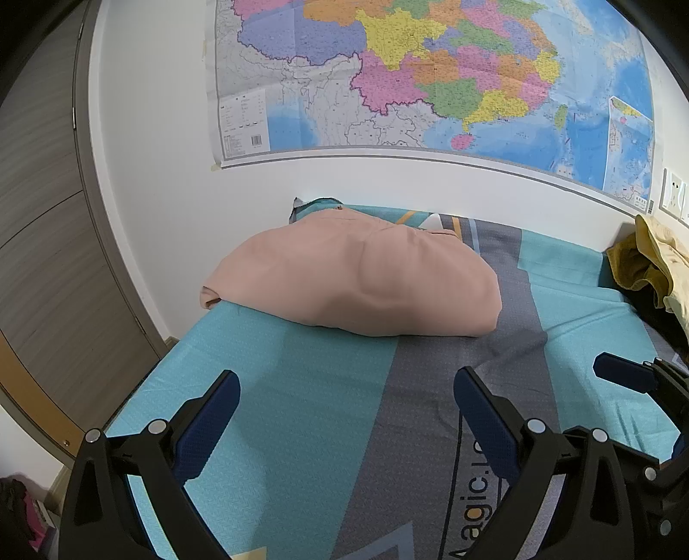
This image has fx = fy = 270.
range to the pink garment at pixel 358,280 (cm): 24
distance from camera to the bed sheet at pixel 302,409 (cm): 19
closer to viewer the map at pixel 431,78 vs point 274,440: point 274,440
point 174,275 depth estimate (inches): 31
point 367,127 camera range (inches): 15
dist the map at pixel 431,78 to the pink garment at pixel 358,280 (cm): 35
